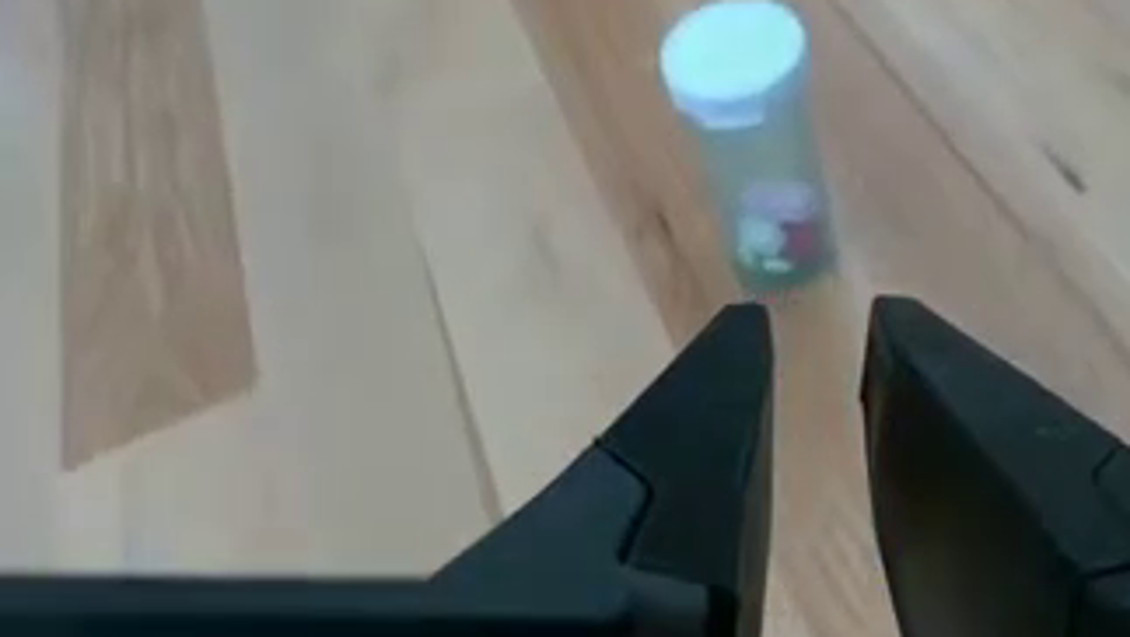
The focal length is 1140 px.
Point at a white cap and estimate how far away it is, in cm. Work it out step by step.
Pixel: (736, 47)
Opposite edges: (662, 63), (802, 63)
Apparent span = 802 - 662 = 140 px
Actual span ~ 2.6 cm
Depth = focal length * actual span / apparent span = 1140 * 2.6 / 140 = 21.2 cm
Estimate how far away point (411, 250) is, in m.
0.272
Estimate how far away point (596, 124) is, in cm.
28.8
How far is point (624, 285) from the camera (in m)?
0.253
